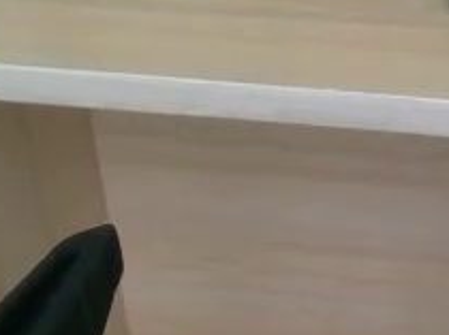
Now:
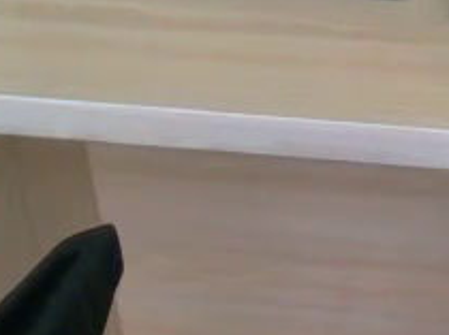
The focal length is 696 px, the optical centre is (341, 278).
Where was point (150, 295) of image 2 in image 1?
[155, 283]
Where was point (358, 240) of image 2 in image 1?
[356, 228]
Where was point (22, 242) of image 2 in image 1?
[33, 226]
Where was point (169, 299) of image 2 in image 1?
[173, 287]
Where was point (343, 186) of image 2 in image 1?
[342, 176]
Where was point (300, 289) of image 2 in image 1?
[300, 276]
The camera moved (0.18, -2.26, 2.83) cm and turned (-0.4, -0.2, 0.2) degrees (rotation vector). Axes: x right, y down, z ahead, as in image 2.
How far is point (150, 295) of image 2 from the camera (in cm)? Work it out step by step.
Match in image 1: (155, 283)
Lens distortion: small
With the camera's turn undone = (155, 283) rotated by (0.4, 0.2, -0.2) degrees = (158, 279)
Disparity in y = 279 - 295 = -16 px
Pixels from centre = 279 - 278 = 1 px
Depth = (focal length · move down - pixels from centre · move ahead) / disparity = (696 · (-2.26) - 1 · 2.83) / (-16) = (-1572.96 - 2.83) / (-16) = -1575.79 / (-16) = 98.5 cm
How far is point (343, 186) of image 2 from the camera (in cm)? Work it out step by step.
Match in image 1: (342, 176)
Lens distortion: small
With the camera's turn undone = (342, 176) rotated by (0.4, 0.2, -0.2) degrees = (344, 171)
Disparity in y = 171 - 186 = -15 px
Pixels from centre = 171 - 278 = -107 px
Depth = (focal length · move down - pixels from centre · move ahead) / disparity = (696 · (-2.26) - (-107) · 2.83) / (-15) = (-1572.96 - (-302.81)) / (-15) = -1270.15 / (-15) = 84.7 cm
